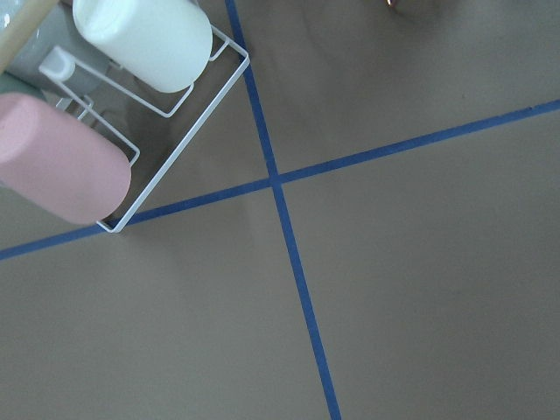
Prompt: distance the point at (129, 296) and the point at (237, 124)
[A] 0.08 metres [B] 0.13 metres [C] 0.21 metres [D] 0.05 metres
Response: [C]

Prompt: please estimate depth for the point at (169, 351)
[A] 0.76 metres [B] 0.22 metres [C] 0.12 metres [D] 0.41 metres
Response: [D]

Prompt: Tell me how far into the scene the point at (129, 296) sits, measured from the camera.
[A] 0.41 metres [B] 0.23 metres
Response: [A]

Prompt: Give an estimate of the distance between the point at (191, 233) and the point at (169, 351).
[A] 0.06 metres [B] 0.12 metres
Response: [B]

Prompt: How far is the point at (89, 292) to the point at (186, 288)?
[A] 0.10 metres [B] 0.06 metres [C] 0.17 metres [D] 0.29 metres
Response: [A]

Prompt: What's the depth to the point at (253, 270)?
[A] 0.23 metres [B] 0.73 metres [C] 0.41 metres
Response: [C]

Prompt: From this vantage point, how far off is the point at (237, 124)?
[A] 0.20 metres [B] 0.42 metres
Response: [B]

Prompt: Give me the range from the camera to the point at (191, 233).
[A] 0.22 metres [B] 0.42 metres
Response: [B]

